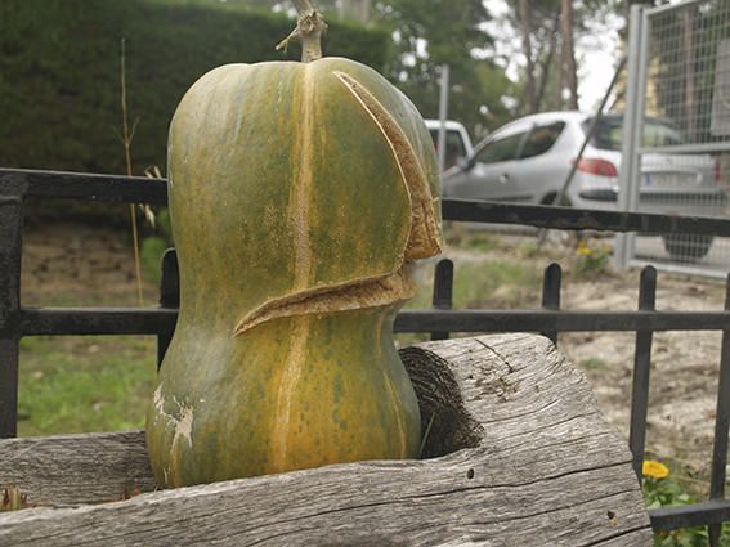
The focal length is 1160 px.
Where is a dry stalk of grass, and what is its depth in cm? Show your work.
Position in the image: (126, 153)
Edge pixels: (121, 40), (142, 305)
Apparent size = √((142 - 121)² + (305 - 40)²) = 266 px
Actual size ≈ 40.0 cm
Depth = focal length · actual size / apparent size = 1160 · 40.0 / 266 = 174.4 cm
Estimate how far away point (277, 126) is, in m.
1.31
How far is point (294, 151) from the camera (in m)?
1.30
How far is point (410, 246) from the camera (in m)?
1.36
